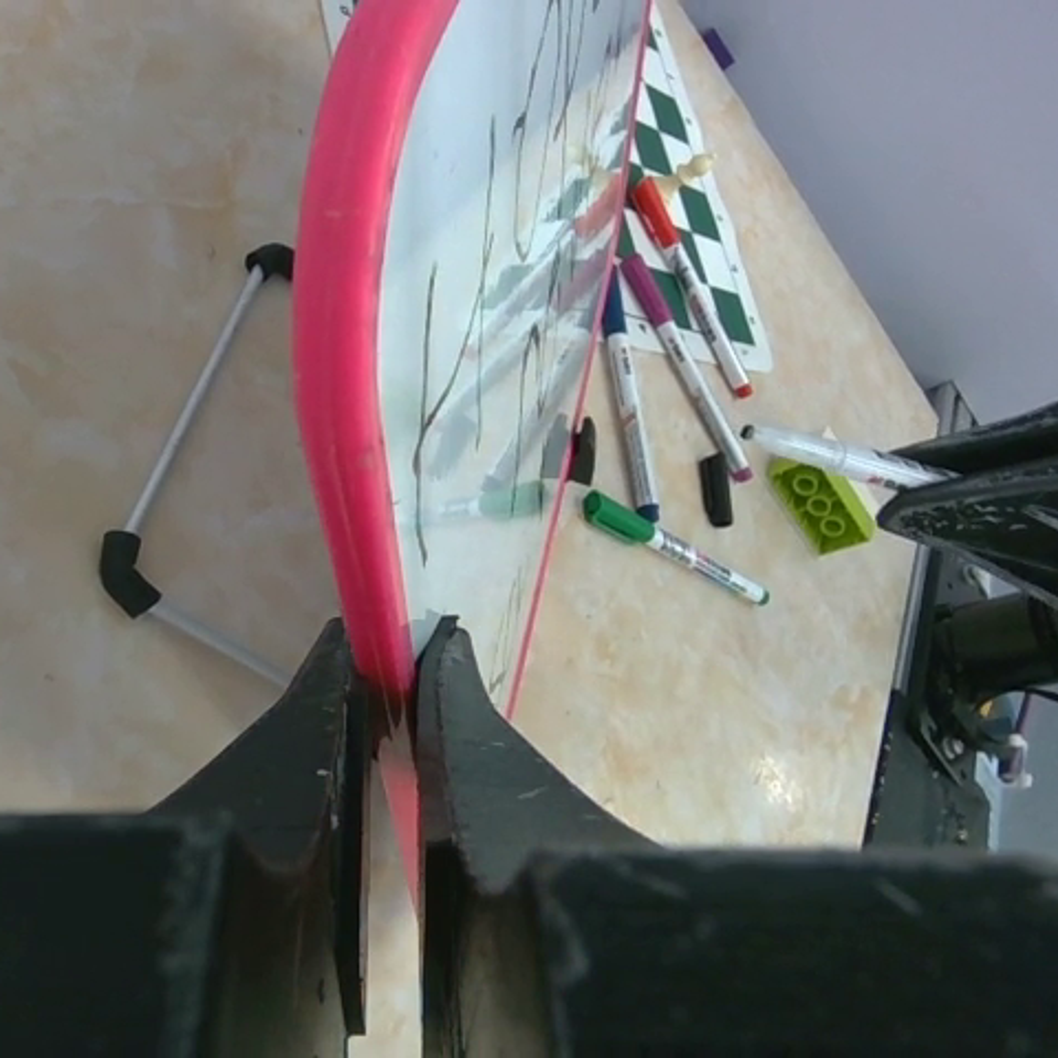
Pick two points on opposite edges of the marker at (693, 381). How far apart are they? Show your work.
True size ~ 13.8 cm
Endpoints: (628, 258), (744, 478)
Apparent size = sqrt((744 - 628)**2 + (478 - 258)**2) = 249 px
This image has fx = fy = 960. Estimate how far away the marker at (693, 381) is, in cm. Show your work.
Distance = focal length * true size / apparent size = 960 * 13.8 / 249 = 53.2 cm
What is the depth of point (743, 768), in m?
0.459
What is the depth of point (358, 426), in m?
0.095
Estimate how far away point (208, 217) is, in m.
0.346
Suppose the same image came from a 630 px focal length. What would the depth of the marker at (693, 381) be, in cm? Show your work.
Distance = focal length * true size / apparent size = 630 * 13.8 / 249 = 34.9 cm
